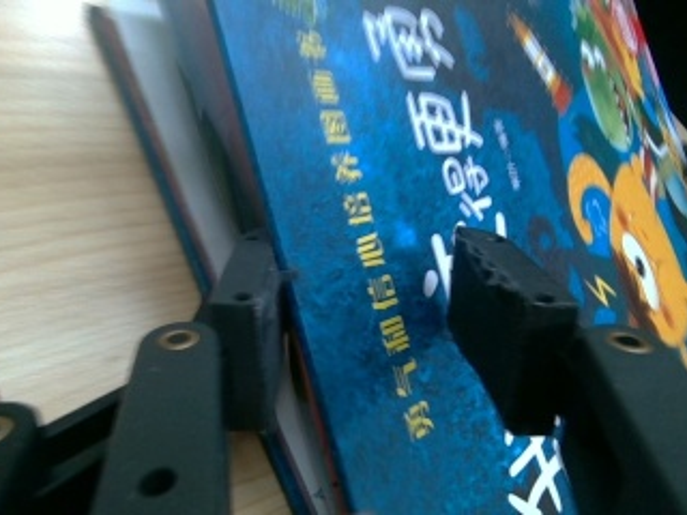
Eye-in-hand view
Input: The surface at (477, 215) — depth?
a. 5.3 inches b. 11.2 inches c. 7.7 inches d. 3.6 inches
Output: a.
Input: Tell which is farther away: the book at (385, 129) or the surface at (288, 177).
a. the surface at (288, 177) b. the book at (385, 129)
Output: b.
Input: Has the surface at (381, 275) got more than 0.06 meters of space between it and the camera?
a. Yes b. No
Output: a.
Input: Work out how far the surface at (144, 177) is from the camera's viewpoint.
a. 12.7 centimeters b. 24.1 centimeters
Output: a.
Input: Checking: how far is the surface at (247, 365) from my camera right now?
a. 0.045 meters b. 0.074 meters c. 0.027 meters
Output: b.
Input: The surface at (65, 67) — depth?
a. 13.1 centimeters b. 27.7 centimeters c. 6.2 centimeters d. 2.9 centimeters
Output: a.
